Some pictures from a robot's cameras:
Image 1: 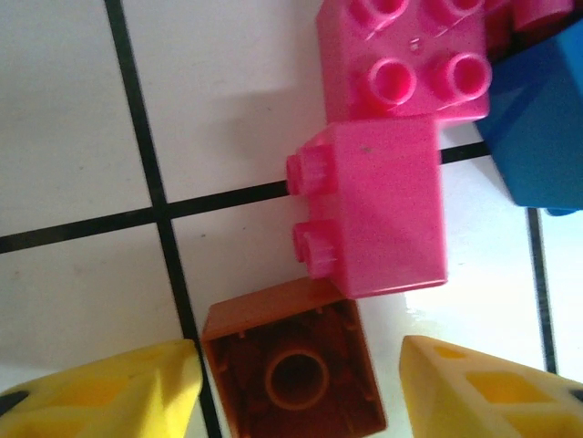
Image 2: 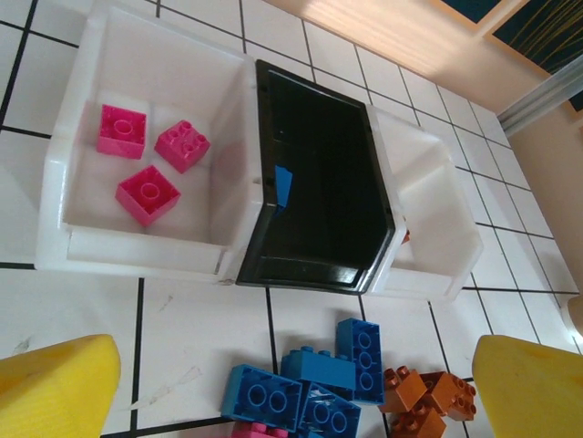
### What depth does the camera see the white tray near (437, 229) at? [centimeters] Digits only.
39.5

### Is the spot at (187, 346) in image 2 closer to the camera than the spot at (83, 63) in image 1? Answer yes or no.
no

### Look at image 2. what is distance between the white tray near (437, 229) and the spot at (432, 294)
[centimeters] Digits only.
7.7

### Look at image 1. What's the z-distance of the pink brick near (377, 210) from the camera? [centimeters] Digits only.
6.3

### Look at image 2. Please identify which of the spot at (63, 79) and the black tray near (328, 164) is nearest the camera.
spot at (63, 79)

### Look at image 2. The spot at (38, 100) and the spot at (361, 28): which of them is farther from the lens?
spot at (361, 28)

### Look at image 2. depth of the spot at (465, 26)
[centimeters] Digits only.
58.4

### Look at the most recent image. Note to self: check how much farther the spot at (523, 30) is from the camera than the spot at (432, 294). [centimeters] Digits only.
25.1

